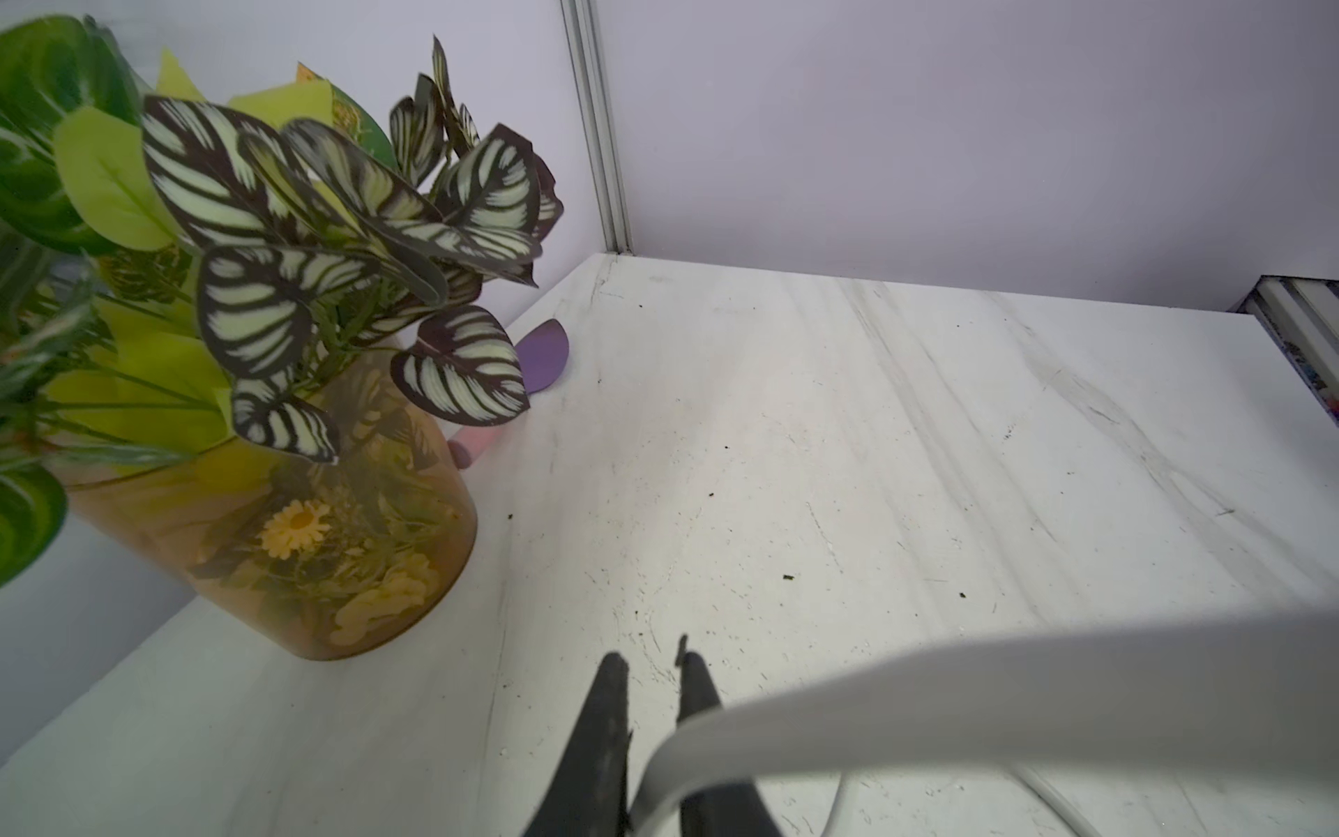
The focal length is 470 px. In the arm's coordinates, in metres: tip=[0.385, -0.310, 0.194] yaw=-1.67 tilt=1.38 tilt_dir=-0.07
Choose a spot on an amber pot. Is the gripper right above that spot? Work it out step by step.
Amber pot: pixel (328, 553)
Spot straight below the gripper: below the picture
Error right in the picture ≈ -0.188 m
Error up in the picture ≈ 0.109 m
Picture right, in the arm's axes = (cos(yaw), sin(yaw)) = (cos(-1.67), sin(-1.67)) = (-0.099, -0.995)
Picture up, in the arm's axes = (-sin(yaw), cos(yaw)) = (0.995, -0.099)
Move = error right × picture right + error up × picture up = -0.188 × (-0.099, -0.995) + 0.109 × (0.995, -0.099) = (0.127, 0.176) m
New position = tip + move = (0.385, -0.310) + (0.127, 0.176) = (0.512, -0.134) m
Length of the move = √(0.127² + 0.176²) = 0.217 m
Lined up (within 0.02 m)? 0.217 ≥ 0.02, so no
